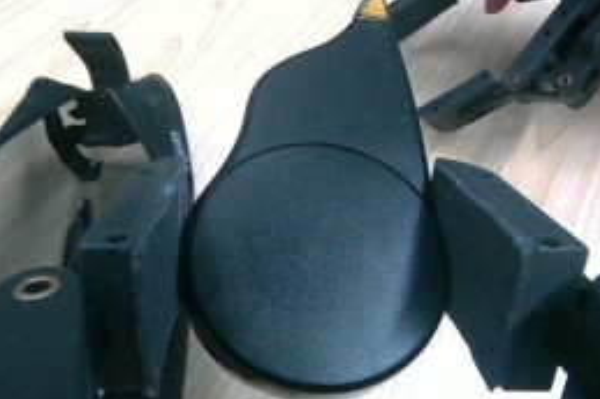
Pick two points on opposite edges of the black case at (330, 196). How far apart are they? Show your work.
Real size ≈ 4.6 cm
Endpoints: (191, 222), (426, 179)
Size in the image = √((426 - 191)² + (222 - 179)²) = 239 px
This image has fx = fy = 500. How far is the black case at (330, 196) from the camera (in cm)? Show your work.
Distance = focal length × real size / size in the image = 500 × 4.6 / 239 = 9.6 cm
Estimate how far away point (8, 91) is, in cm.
29.9
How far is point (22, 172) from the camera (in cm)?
26.3
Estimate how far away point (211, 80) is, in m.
0.30
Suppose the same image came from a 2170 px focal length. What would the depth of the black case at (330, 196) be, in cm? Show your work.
Distance = focal length × real size / size in the image = 2170 × 4.6 / 239 = 41.8 cm
